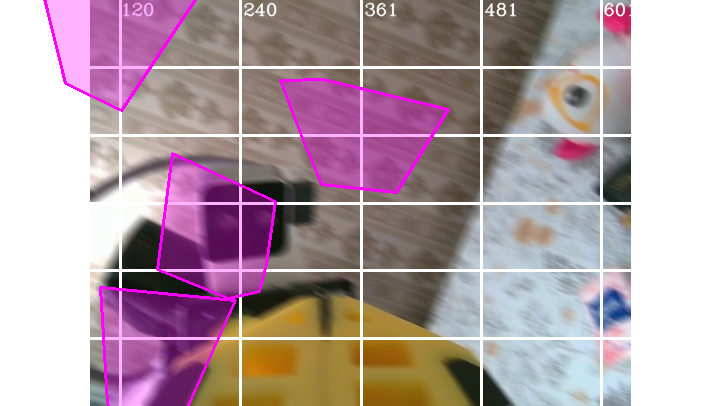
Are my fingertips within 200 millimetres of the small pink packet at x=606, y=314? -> no
